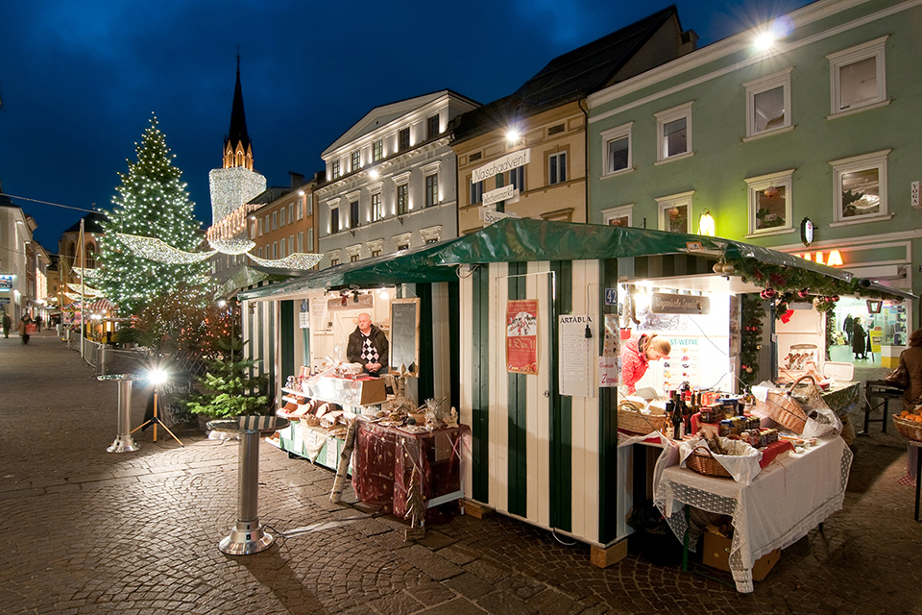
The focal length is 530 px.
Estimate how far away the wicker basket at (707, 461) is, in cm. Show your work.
Edge pixels: (700, 446), (727, 477)
Real span ~ 31.7 cm
Apparent span = sqrt((727 - 700)**2 + (477 - 446)**2) = 41 px
Distance = focal length * real span / apparent span = 530 * 31.7 / 41 = 409.8 cm
